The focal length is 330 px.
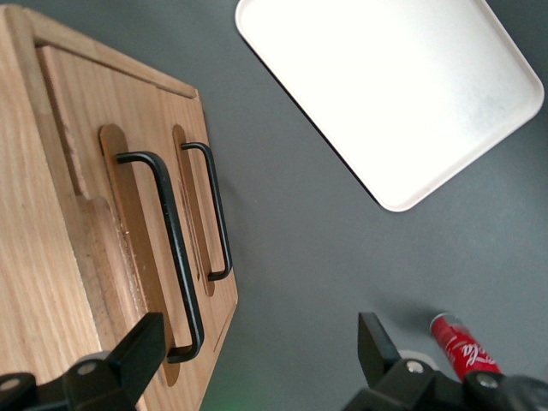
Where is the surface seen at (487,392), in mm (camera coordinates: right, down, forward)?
(54, 48, 84)

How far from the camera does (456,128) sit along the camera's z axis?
1.560 ft

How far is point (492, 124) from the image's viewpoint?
0.471 metres

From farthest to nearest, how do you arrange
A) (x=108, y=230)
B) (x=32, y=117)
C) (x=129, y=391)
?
(x=108, y=230)
(x=32, y=117)
(x=129, y=391)

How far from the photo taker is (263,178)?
1.682 ft

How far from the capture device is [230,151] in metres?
0.507

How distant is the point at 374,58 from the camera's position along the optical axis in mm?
462

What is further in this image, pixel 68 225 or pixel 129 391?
pixel 68 225

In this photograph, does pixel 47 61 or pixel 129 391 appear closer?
pixel 129 391

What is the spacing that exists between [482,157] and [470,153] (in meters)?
0.018

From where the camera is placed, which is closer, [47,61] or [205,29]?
[47,61]

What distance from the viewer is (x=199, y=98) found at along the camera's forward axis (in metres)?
0.486

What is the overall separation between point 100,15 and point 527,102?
0.624m

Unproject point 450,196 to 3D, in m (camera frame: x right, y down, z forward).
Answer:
(0.262, -0.014, 0.498)

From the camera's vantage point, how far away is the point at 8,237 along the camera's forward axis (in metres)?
0.190

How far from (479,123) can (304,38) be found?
27.9 centimetres

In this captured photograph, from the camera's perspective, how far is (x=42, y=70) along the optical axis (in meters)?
0.188

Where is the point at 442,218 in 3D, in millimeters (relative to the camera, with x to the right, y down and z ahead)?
(253, 20, 507)

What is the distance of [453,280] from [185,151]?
0.455m

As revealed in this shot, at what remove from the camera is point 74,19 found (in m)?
0.479

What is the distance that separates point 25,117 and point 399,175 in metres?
0.452

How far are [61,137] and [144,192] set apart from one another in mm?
86

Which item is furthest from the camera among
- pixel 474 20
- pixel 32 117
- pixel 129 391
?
pixel 474 20
